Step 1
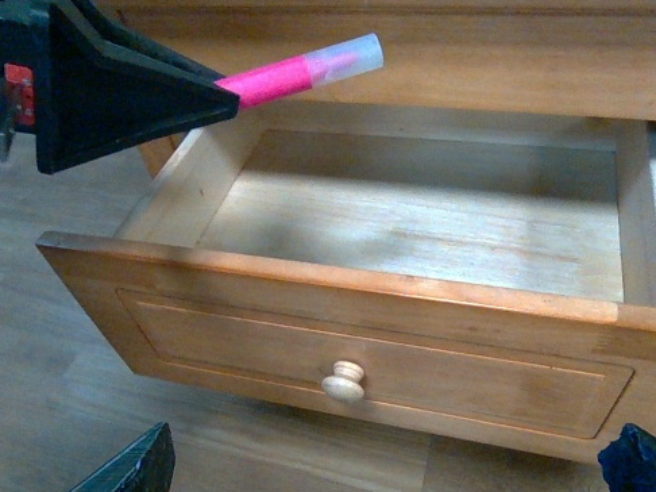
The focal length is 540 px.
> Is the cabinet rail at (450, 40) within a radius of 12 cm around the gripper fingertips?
No.
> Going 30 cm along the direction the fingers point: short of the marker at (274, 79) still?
No.
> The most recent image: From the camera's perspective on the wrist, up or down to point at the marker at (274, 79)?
Up, in the image.
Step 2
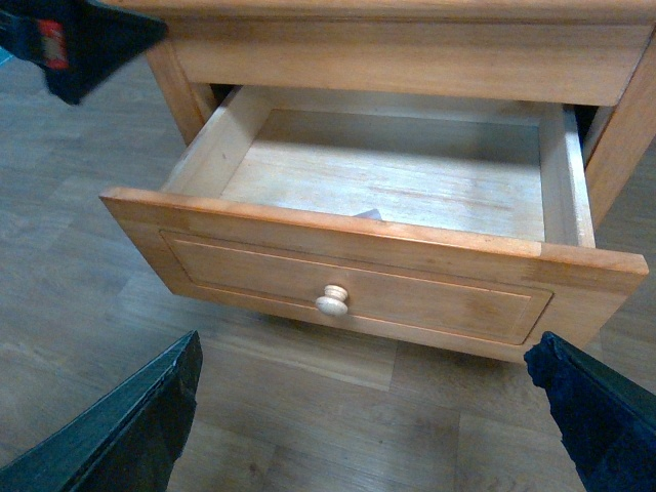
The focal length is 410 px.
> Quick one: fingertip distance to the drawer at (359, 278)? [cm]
Something like 20.1 cm.
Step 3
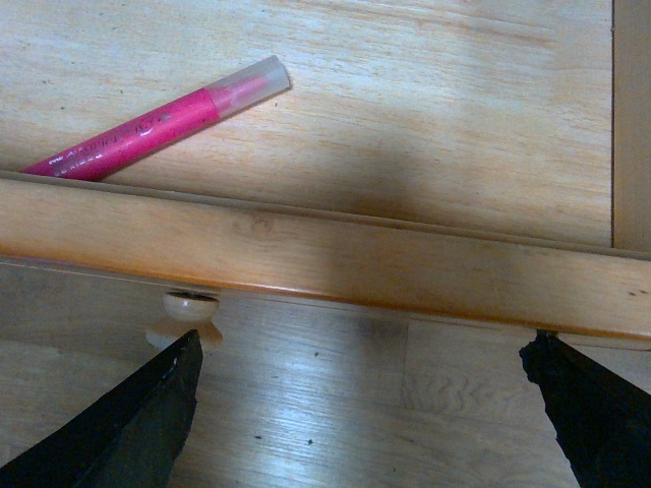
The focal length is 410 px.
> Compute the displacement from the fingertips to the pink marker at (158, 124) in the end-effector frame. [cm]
Should be 7.3 cm to the left, 3.3 cm up and 8.4 cm forward.
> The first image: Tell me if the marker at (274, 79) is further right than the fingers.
No.
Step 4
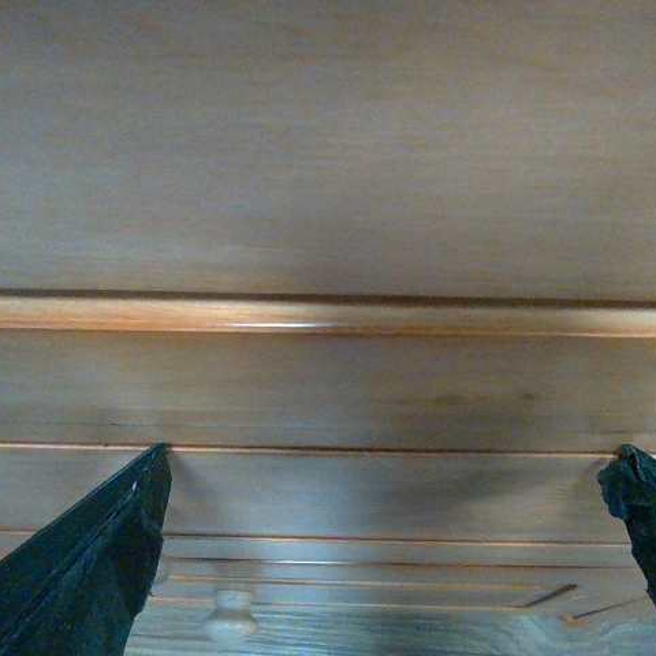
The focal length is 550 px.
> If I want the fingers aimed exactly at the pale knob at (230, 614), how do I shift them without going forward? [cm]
Jog 5.3 cm to the left and 14.6 cm down.
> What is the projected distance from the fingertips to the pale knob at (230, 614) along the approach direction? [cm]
About 6.2 cm along the axis.
